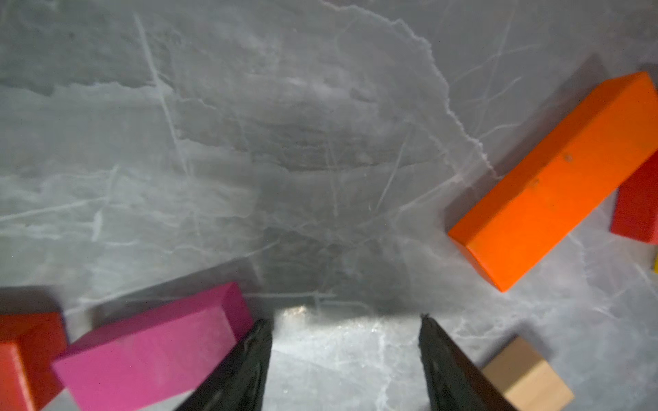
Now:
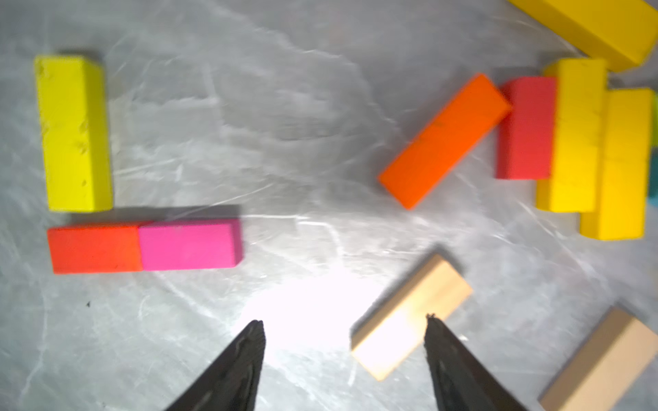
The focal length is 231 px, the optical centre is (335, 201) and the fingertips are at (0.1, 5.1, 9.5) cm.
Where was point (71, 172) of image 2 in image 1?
out of view
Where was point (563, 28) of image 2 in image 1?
out of view
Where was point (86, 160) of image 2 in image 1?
out of view
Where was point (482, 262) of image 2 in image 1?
[575, 343]
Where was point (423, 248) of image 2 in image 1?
[501, 330]
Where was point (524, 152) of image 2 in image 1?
out of view
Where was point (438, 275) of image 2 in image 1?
[534, 378]
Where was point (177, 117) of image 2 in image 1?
[84, 121]
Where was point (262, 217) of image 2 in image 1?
[257, 296]
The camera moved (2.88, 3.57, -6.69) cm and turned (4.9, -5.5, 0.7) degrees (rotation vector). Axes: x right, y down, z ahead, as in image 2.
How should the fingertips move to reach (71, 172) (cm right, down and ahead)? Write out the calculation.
Match in image 1: out of view, so can't triangulate
Depth by eye ~ 14.5 cm
Right of the camera ~ -16.7 cm
Down from the camera ~ -1.7 cm
Offset = (right, down, depth) - fingertips = (-16.7, -1.7, 14.5) - (0.1, 5.1, 9.5) = (-16.8, -6.8, 5.0) cm
Is that point where the fingertips would close? no
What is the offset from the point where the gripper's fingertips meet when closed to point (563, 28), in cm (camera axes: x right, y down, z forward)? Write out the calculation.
Match in image 1: out of view, so can't triangulate
Depth by eye ~ 14.8 cm
Right of the camera ~ 14.7 cm
Down from the camera ~ -10.4 cm
Offset = (right, down, depth) - fingertips = (14.7, -10.4, 14.8) - (0.1, 5.1, 9.5) = (14.6, -15.5, 5.3) cm
Is that point where the fingertips would close? no
